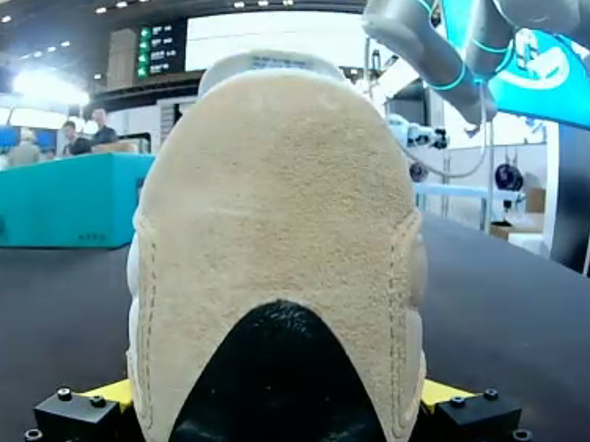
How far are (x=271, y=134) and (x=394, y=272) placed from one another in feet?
0.124

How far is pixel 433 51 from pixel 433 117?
5529 millimetres

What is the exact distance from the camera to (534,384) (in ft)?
0.444

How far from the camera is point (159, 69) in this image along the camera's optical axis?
6.169 m

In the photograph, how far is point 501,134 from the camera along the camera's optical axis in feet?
10.709

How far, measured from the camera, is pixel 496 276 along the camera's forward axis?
0.332 metres

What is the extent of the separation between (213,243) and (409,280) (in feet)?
0.137

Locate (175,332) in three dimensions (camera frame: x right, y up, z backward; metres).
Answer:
(-0.024, -0.022, -0.061)

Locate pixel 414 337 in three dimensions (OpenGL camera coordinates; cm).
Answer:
(2.7, -2.5, -6.7)

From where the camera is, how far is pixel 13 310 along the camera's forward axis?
20.6 centimetres

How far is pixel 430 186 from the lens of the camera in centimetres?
237.0

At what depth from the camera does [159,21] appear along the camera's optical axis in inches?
233.67

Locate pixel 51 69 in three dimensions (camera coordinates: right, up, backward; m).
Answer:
(-5.373, 3.575, -5.435)

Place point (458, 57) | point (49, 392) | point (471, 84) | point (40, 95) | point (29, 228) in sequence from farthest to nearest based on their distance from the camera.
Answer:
1. point (40, 95)
2. point (471, 84)
3. point (458, 57)
4. point (29, 228)
5. point (49, 392)

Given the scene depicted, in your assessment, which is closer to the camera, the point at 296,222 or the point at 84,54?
the point at 296,222

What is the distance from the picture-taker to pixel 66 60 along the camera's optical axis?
5663mm

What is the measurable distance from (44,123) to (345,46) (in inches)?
253.37

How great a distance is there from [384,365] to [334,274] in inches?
0.87

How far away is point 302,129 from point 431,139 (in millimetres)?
3167

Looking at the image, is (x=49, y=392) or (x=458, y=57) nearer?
(x=49, y=392)

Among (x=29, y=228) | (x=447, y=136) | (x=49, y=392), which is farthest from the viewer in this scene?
(x=447, y=136)

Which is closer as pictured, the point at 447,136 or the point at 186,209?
the point at 186,209

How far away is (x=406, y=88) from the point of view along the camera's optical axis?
19.809ft
